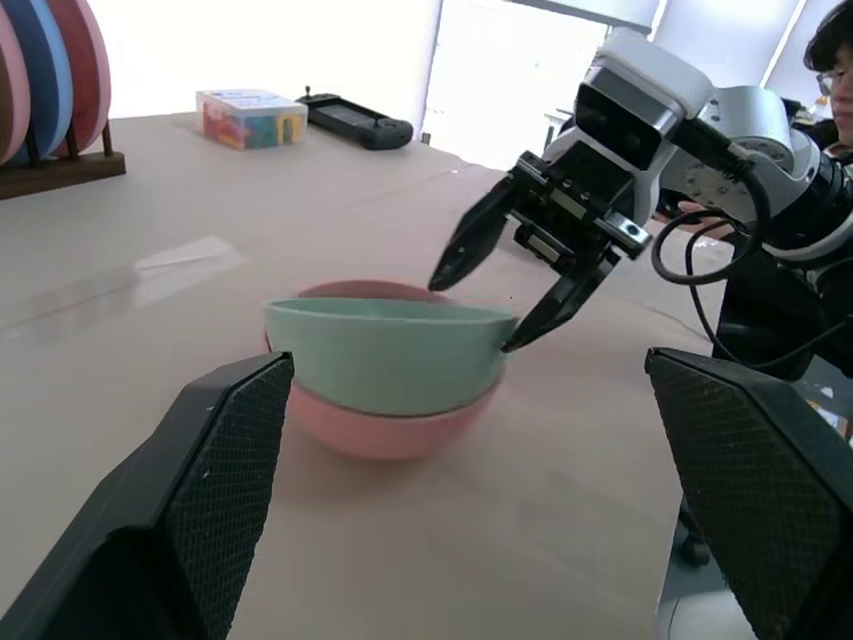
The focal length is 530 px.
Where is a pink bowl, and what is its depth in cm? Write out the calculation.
Pixel: (380, 430)
Edge pixels: (295, 422), (473, 419)
Size in the image = √((473 - 295)² + (422 - 419)²) = 178 px
Actual size ≈ 8.8 cm
Distance from the camera = focal length × actual size / size in the image = 530 × 8.8 / 178 = 26.2 cm
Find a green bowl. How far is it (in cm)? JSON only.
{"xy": [385, 355], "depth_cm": 22.6}
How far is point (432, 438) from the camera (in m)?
0.255
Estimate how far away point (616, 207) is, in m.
0.263
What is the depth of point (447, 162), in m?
0.820
